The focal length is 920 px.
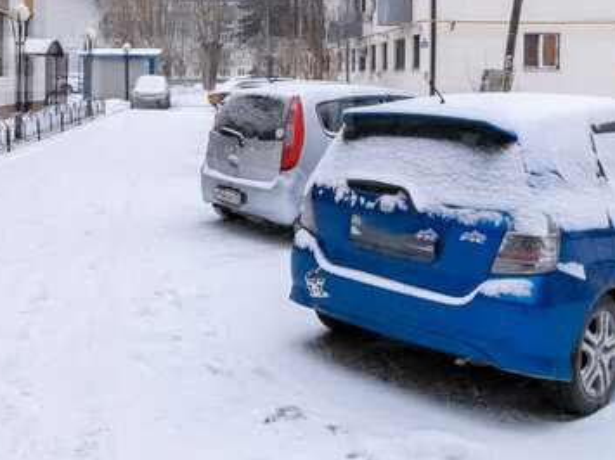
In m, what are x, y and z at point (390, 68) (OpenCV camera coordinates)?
(3.09, -6.28, 35.78)

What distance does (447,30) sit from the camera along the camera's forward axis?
96.0ft

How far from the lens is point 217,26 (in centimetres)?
4981

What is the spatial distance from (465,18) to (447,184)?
84.1 feet

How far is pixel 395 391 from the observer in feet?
16.1

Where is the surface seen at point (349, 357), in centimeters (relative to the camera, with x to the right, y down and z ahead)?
(21, 71, 540)

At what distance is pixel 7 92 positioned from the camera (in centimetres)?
2593

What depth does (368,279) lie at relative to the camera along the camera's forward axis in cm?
486

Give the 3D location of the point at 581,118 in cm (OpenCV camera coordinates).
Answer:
(139, -59, 499)

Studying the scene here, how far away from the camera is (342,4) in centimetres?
4545

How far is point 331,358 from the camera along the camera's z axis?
5357 millimetres

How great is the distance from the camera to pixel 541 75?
29182mm

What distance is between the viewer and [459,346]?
4.51 metres

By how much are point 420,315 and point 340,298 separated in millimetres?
552
